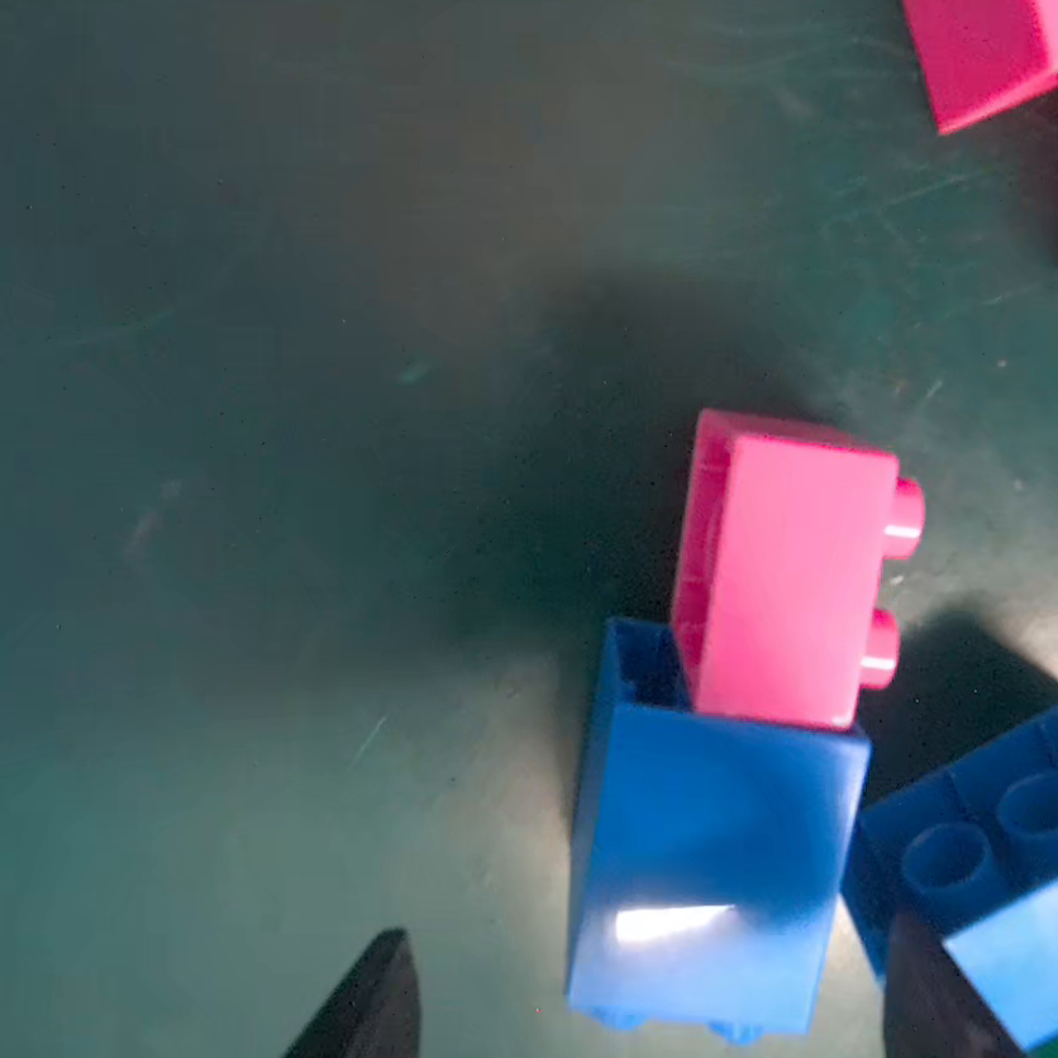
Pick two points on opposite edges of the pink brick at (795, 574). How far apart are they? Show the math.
True size: about 3.4 cm
Endpoints: (776, 723), (815, 427)
Size in pixels = sqrt((815 - 776)^2 + (723 - 427)^2) = 299 px
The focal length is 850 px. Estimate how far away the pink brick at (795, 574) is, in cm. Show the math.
Distance = focal length * true size / size in pixels = 850 * 3.4 / 299 = 9.7 cm
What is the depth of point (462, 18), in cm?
11.5
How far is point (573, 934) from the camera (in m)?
0.11
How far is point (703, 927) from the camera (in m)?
0.11
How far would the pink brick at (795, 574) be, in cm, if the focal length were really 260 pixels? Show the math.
Distance = focal length * true size / size in pixels = 260 * 3.4 / 299 = 3.0 cm
